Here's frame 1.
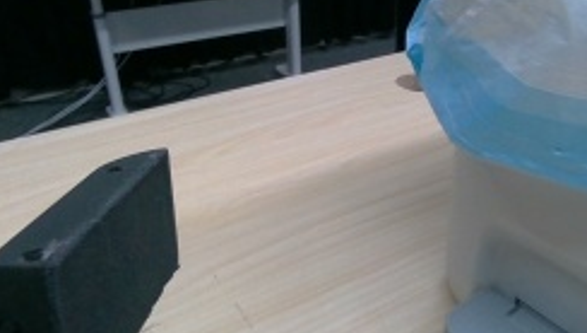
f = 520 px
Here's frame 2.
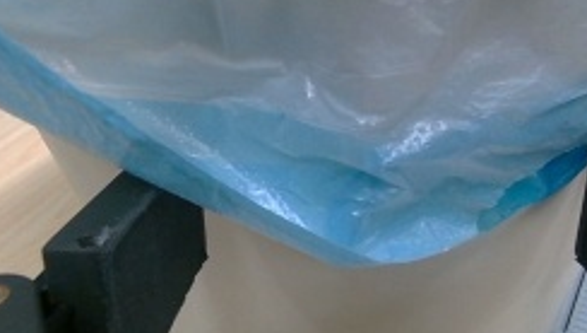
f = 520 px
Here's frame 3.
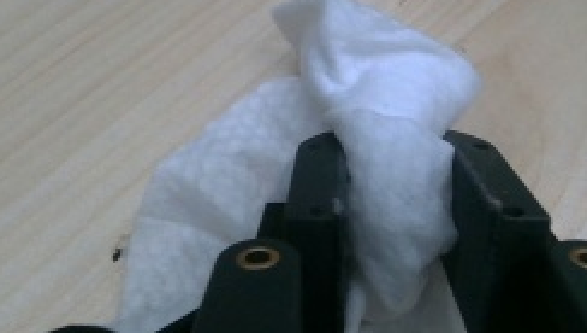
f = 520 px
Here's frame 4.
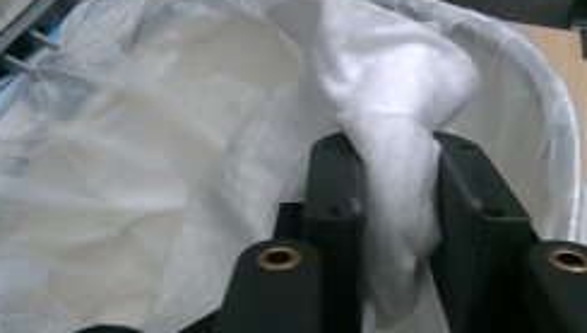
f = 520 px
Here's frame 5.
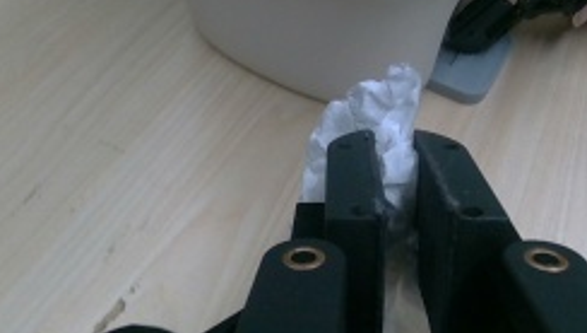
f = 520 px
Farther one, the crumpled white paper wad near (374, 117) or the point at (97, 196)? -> The point at (97, 196)
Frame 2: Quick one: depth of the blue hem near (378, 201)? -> 8.4 cm
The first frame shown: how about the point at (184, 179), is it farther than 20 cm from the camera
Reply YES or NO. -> YES
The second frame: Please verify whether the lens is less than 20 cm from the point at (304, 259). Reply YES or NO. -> YES
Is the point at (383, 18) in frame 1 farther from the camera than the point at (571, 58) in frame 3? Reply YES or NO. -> YES
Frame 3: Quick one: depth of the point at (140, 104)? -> 13.5 cm
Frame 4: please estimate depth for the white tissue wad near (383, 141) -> 9.4 cm
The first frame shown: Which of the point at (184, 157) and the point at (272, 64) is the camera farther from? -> The point at (272, 64)
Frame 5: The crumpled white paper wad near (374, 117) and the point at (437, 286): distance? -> 5.2 cm
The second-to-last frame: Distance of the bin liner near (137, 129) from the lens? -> 25.0 cm
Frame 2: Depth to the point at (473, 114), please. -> 7.8 cm
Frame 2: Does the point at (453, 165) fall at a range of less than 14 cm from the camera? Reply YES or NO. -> YES
